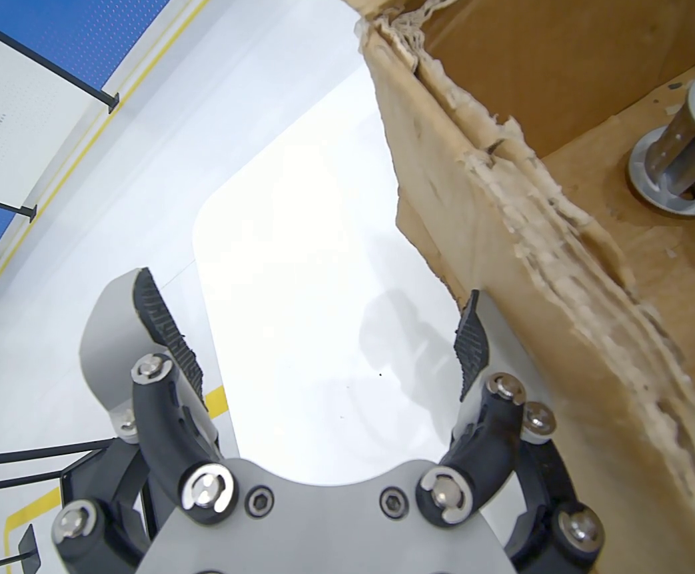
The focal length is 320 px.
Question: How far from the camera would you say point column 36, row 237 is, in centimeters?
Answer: I'd estimate 241.4cm.

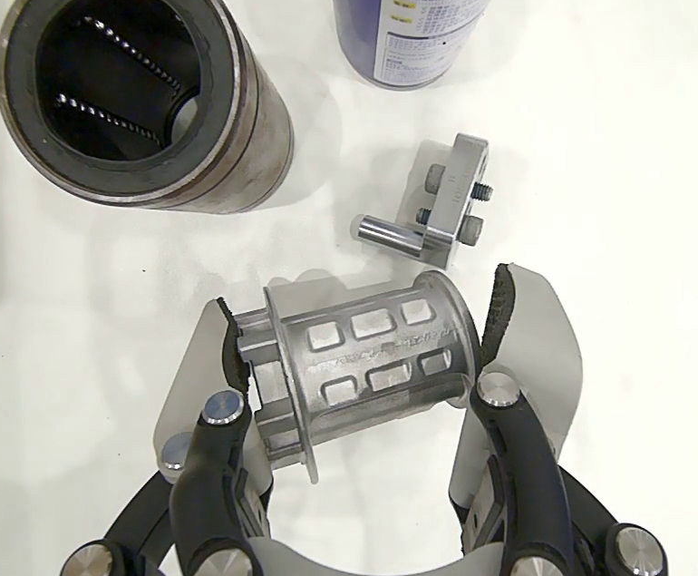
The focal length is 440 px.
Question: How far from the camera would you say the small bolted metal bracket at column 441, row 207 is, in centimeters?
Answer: I'd estimate 13.3cm.

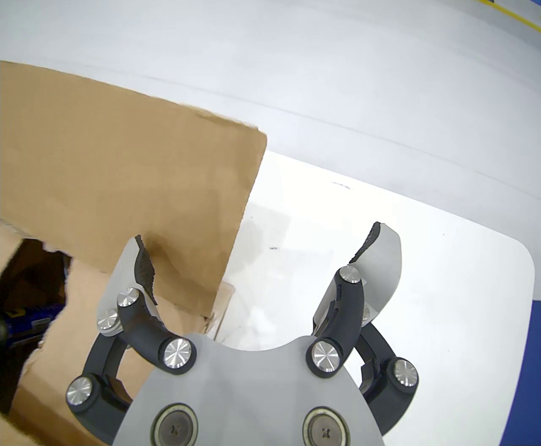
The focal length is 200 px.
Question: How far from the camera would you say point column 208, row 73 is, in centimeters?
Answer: I'd estimate 117.8cm.

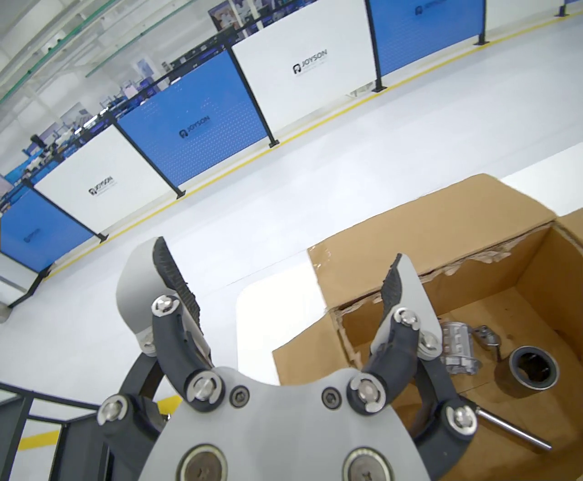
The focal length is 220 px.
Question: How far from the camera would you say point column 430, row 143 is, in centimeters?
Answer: I'd estimate 169.3cm.

